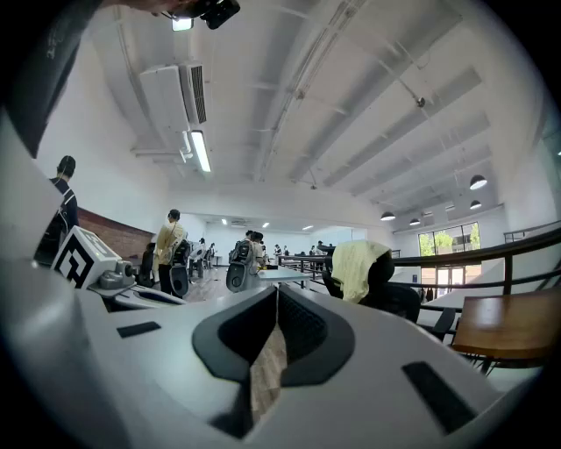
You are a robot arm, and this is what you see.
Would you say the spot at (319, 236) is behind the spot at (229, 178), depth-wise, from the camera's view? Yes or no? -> Yes
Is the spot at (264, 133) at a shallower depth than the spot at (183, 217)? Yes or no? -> Yes
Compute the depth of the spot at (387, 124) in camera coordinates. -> Around 200 cm
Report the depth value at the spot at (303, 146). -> Around 293 cm
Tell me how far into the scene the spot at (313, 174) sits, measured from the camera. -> Around 402 cm
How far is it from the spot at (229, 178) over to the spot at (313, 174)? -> Around 268 cm
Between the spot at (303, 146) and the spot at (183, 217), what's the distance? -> Around 443 cm
